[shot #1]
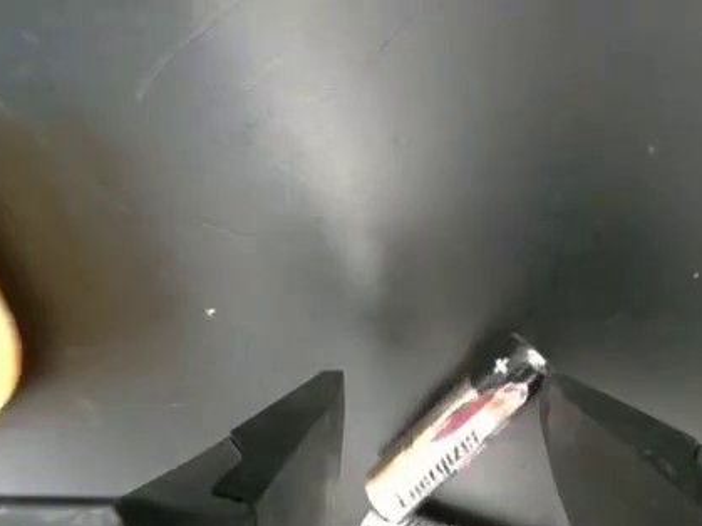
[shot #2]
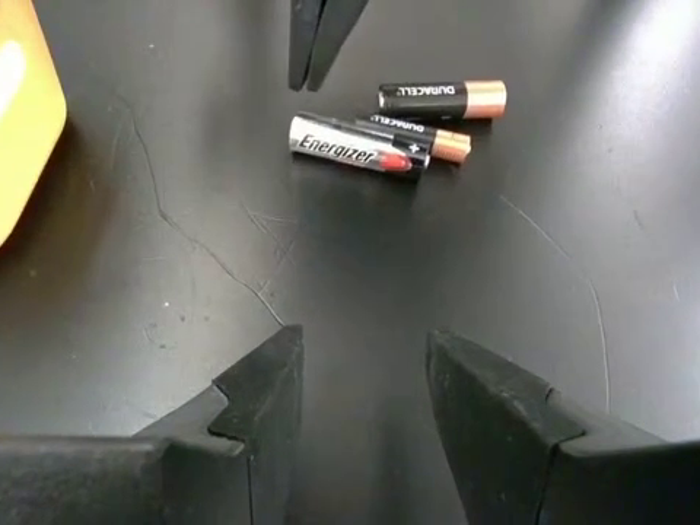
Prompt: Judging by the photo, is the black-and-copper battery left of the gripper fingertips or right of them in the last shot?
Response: right

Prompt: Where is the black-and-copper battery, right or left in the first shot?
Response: right

